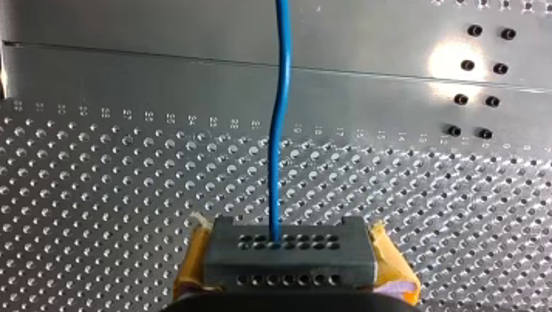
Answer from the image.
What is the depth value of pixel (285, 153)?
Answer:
44.8 centimeters
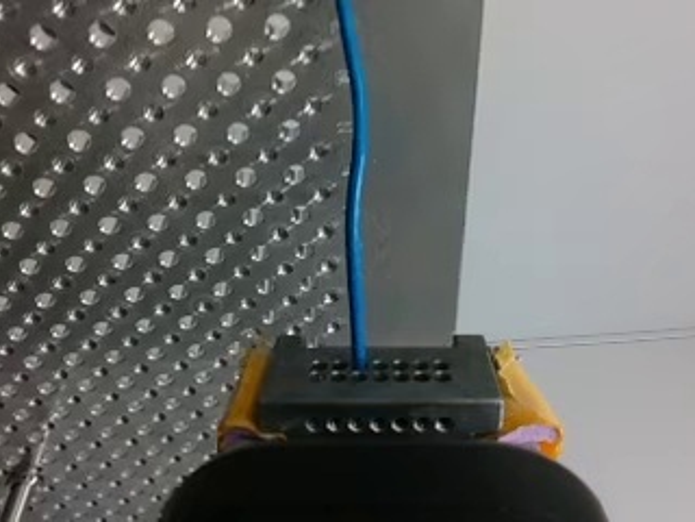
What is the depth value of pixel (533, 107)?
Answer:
88.6 centimeters
